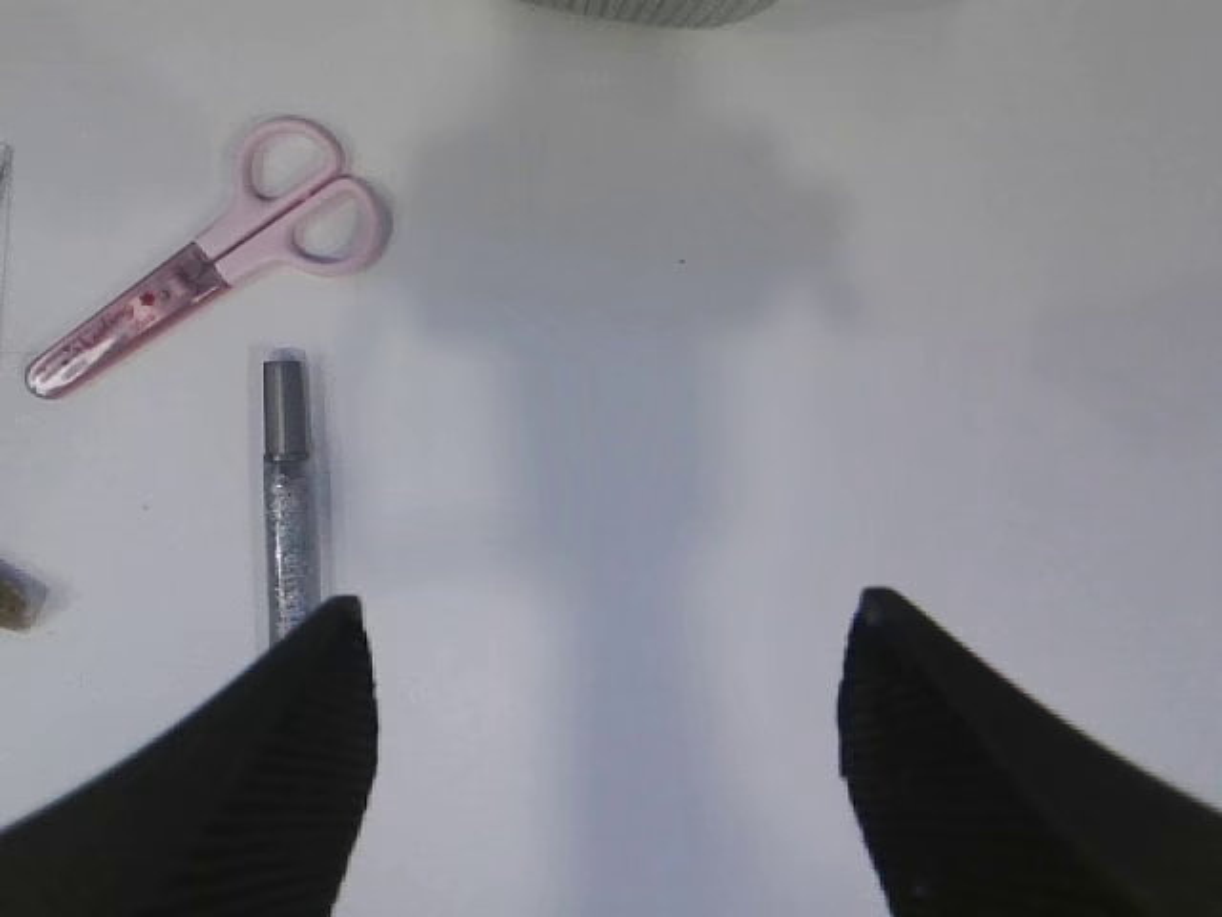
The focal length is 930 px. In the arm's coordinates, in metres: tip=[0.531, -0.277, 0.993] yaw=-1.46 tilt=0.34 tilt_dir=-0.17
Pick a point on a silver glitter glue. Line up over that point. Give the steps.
Silver glitter glue: at (285, 499)
Spot straight below the gripper: (536, 439)
Offset right in the image ~ -0.081 m
Offset up in the image ~ -0.017 m
Image right, in the arm's axes = (cos(yaw), sin(yaw)) = (cos(-1.46), sin(-1.46)) = (0.111, -0.994)
Image up, in the arm's axes = (-sin(yaw), cos(yaw)) = (0.994, 0.111)
Move = offset right * image right + offset up * image up = -0.081 * (0.111, -0.994) + (-0.017) * (0.994, 0.111) = (-0.026, 0.079) m
Goal = tip + move = (0.531, -0.277) + (-0.026, 0.079) = (0.505, -0.198) m
Length of the move = sqrt((-0.026)**2 + 0.079**2) = 0.083 m
Lined up already (within 0.02 m)? 0.083 >= 0.02, so no
